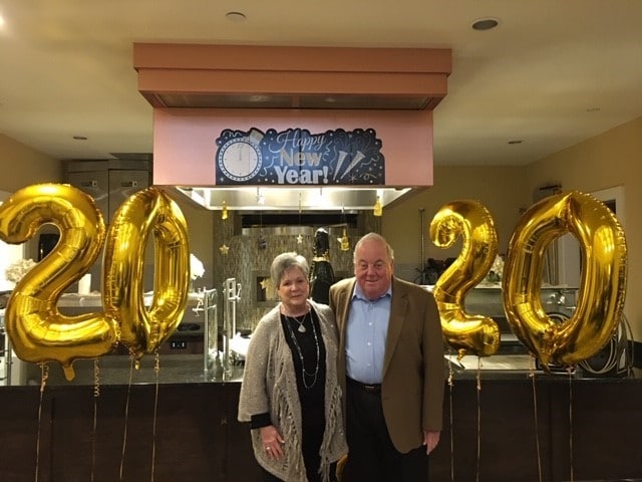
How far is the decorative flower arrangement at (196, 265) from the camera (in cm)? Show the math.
Endpoints: (193, 253), (193, 280)
Physical size ≈ 15.7 cm
Size in pixels = 280 - 253 = 27 px
Focal length ≈ 540 px
Depth = focal length * physical size / size in pixels = 540 * 15.7 / 27 = 314.0 cm
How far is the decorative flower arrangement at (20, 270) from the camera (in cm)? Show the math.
Endpoints: (31, 258), (9, 281)
Physical size ≈ 18.5 cm
Size in pixels = sqrt((31 - 9)^2 + (281 - 258)^2) = 32 px
Depth = focal length * physical size / size in pixels = 540 * 18.5 / 32 = 312.2 cm
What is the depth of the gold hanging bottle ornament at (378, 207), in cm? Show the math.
Endpoints: (378, 196), (377, 216)
Physical size ≈ 11.9 cm
Size in pixels = sqrt((378 - 377)^2 + (216 - 196)^2) = 20 px
Depth = focal length * physical size / size in pixels = 540 * 11.9 / 20 = 321.3 cm
